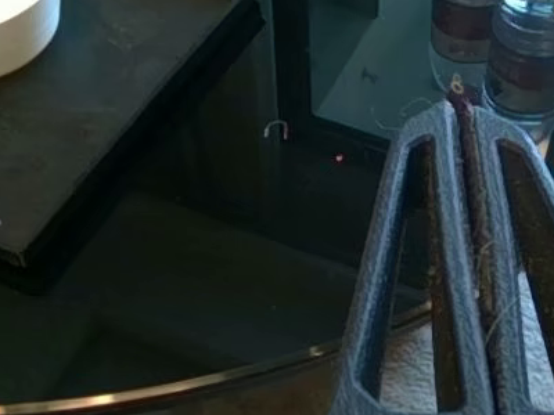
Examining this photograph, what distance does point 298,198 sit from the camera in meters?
0.47

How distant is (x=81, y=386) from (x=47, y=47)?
0.738ft

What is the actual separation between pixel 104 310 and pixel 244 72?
0.566 feet

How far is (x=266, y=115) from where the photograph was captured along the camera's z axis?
19.97 inches

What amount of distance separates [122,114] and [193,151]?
4.8 cm

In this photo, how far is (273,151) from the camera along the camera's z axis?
19.24 inches

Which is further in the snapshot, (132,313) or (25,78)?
(25,78)

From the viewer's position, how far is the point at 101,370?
0.41 metres

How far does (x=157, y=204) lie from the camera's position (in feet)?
1.54

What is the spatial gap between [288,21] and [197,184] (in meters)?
0.14

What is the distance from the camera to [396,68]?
531mm

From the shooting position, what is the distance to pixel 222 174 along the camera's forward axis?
480 mm

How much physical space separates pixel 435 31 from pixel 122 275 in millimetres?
248

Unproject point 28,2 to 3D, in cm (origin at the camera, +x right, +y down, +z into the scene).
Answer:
(-13.6, -11.4, 50.9)

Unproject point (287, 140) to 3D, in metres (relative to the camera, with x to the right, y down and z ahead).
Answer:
(0.006, -0.037, 0.493)

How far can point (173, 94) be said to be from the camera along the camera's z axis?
0.52 m

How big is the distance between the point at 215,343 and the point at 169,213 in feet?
0.27

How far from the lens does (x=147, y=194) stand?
1.559 ft

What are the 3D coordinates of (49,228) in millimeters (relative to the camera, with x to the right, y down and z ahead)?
(-110, 10, 456)
